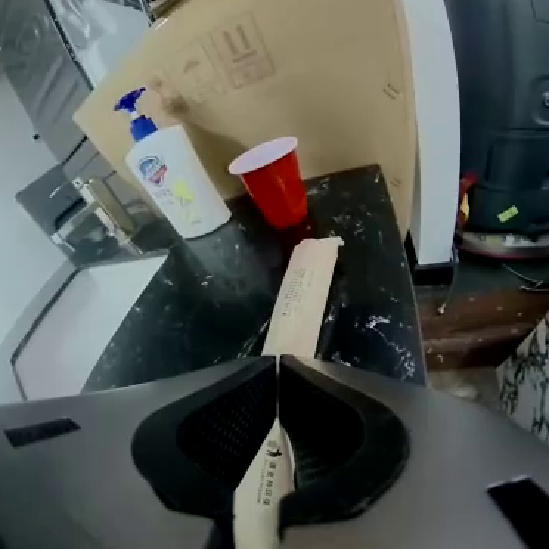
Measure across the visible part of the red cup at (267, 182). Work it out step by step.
Actual size ≈ 9.0 cm
Opposite edges: (261, 145), (274, 226)
Size in pixels = √((274 − 261)² + (226 − 145)²) = 82 px
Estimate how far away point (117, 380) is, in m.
0.156
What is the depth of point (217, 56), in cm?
19.2
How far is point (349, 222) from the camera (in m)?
0.208
